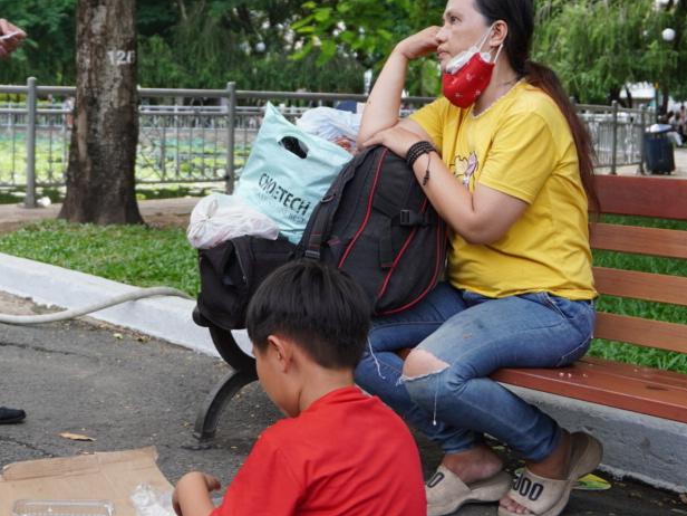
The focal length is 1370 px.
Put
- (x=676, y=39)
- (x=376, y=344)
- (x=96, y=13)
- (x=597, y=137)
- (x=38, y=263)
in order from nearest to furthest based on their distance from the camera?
(x=376, y=344) < (x=38, y=263) < (x=96, y=13) < (x=597, y=137) < (x=676, y=39)

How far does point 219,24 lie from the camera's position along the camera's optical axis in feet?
141

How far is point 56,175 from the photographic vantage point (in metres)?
14.2

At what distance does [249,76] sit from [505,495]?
121ft

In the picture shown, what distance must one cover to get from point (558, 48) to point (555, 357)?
39.4 meters

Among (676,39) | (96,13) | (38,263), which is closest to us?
(38,263)

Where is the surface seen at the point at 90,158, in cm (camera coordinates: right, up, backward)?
(-196, 77, -1051)

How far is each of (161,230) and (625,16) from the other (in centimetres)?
3405

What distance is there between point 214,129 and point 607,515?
12032 mm

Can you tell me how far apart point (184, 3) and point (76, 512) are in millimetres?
40682

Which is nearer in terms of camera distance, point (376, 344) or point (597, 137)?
point (376, 344)

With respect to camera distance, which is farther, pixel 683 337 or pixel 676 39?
pixel 676 39

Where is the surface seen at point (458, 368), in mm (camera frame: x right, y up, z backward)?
(309, -298, -3899)

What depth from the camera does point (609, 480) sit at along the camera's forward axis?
15.3 ft

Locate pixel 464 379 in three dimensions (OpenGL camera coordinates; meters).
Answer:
(0.32, -0.33, -3.90)

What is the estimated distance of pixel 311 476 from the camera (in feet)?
8.85

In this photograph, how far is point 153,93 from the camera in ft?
50.3

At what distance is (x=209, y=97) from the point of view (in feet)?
52.1

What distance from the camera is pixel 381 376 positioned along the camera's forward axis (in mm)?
4057

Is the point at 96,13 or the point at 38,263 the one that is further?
the point at 96,13

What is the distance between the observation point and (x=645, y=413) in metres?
3.76

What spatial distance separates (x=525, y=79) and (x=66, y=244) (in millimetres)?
5709

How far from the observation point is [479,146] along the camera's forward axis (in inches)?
161
